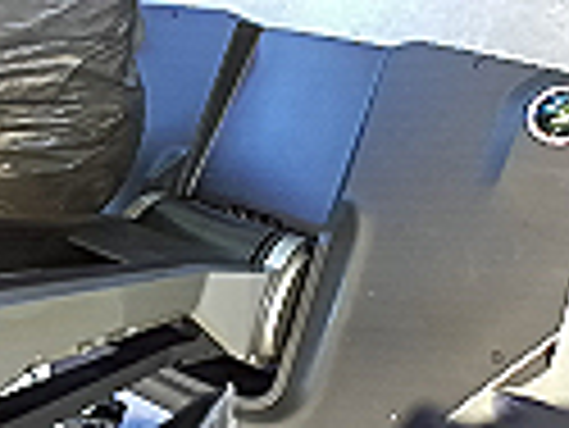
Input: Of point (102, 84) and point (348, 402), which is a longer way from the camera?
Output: point (348, 402)
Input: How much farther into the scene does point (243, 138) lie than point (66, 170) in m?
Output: 0.199
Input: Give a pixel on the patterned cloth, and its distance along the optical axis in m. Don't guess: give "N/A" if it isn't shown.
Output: N/A
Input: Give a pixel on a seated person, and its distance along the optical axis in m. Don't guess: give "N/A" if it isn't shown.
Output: N/A
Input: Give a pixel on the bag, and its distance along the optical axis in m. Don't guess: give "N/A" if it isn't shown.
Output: (29, 102), 0.269 m
